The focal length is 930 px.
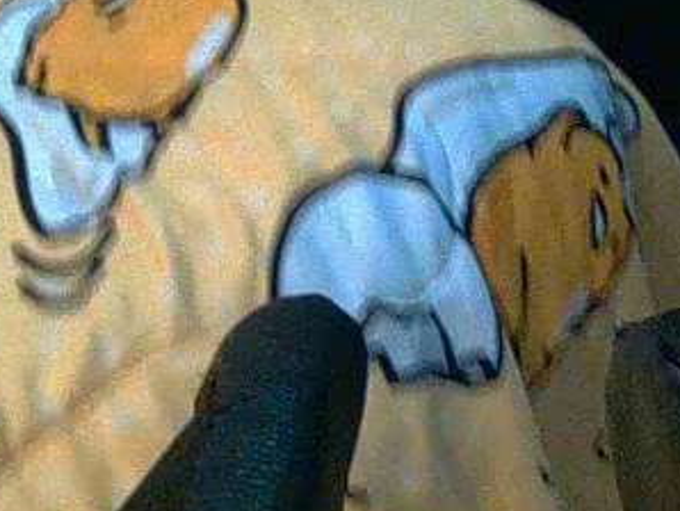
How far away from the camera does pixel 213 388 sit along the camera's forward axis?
0.279 feet

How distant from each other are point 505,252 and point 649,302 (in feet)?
0.473

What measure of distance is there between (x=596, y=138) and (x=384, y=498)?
229mm

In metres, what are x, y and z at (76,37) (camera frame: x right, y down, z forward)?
(-0.130, -0.108, 0.479)

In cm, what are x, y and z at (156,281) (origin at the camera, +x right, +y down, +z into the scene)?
(-6.9, 1.1, 36.1)

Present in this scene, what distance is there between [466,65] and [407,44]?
0.030 meters

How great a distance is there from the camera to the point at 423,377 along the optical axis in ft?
1.253

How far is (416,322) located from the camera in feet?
1.262

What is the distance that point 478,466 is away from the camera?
410 millimetres

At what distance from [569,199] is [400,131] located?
0.342ft

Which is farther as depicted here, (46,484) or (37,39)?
(37,39)

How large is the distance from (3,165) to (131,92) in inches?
2.60

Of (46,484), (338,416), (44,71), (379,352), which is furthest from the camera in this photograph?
(44,71)

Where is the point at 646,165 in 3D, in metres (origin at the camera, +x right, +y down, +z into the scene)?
(0.194, -0.056, 0.577)

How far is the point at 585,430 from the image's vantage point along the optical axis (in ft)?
1.645

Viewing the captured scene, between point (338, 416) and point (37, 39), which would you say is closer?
point (338, 416)

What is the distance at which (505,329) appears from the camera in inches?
16.39

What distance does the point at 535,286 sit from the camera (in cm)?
44.5

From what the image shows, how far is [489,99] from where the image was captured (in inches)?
17.50

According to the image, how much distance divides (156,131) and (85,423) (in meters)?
0.141

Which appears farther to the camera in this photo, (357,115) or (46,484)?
(357,115)

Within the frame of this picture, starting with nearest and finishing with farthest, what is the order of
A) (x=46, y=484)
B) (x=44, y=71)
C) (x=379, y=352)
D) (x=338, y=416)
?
(x=338, y=416) → (x=46, y=484) → (x=379, y=352) → (x=44, y=71)

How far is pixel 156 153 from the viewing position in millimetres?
405
